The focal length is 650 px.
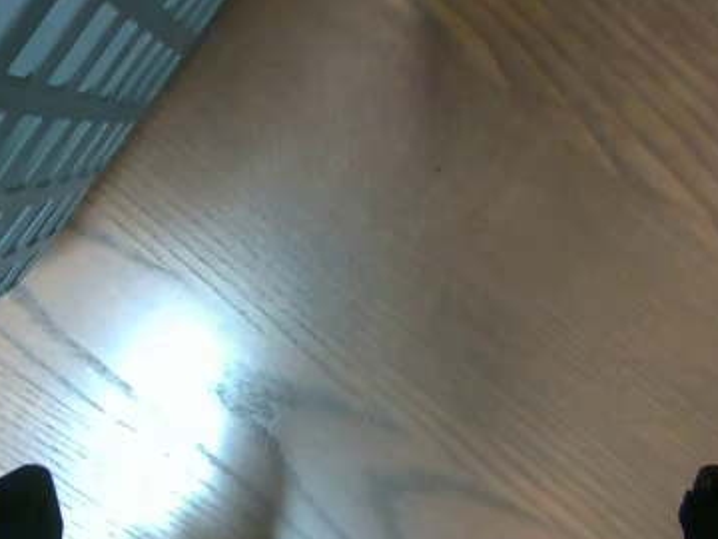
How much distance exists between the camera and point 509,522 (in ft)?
1.228

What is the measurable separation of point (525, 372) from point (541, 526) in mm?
94

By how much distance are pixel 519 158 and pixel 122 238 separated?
0.215 m

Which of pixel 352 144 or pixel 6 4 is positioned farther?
pixel 352 144

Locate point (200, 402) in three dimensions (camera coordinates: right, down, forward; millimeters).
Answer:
(-88, 74, 359)

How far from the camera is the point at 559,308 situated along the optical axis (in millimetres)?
357

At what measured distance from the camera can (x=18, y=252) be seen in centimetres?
27.4

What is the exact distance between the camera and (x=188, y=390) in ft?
1.173

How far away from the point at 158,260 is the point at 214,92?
0.093 meters

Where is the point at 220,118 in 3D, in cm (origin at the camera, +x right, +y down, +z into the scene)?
(-7.2, -7.8, 33.8)

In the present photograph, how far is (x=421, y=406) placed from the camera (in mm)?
363

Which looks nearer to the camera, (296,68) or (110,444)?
(296,68)

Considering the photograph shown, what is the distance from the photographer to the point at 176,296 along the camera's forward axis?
1.149 feet

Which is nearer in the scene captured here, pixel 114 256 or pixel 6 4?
pixel 6 4

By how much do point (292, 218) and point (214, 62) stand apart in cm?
8.9

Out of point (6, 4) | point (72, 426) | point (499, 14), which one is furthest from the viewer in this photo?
point (72, 426)

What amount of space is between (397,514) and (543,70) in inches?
10.16

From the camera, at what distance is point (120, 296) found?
0.349m

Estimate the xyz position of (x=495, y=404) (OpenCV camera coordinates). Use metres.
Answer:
(0.077, 0.076, 0.364)

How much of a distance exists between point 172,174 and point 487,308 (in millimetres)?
184

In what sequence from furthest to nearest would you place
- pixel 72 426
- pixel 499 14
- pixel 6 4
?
pixel 72 426, pixel 499 14, pixel 6 4

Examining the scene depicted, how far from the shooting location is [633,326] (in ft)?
1.181

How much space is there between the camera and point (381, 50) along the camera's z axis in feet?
1.102
